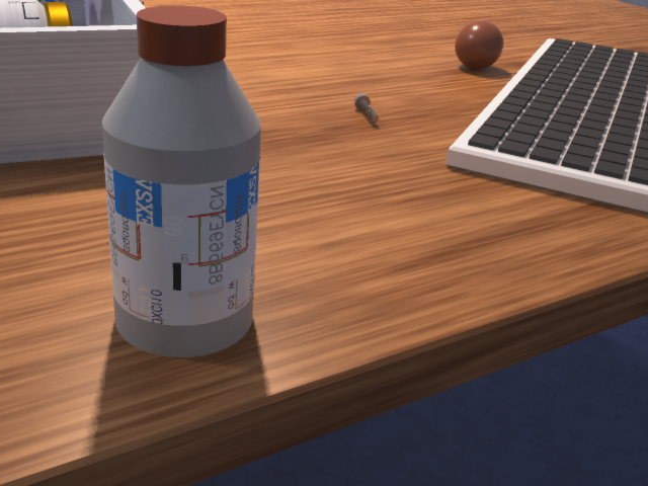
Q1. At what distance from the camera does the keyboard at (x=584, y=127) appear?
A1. 20.0 inches

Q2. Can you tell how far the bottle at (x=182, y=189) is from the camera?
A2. 9.7 inches

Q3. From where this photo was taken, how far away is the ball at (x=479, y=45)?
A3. 25.6 inches

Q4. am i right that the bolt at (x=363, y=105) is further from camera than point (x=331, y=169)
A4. yes

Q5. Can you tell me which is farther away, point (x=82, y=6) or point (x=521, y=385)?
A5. point (x=521, y=385)

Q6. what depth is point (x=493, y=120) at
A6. 19.8 inches

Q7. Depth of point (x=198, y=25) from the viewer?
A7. 9.2 inches

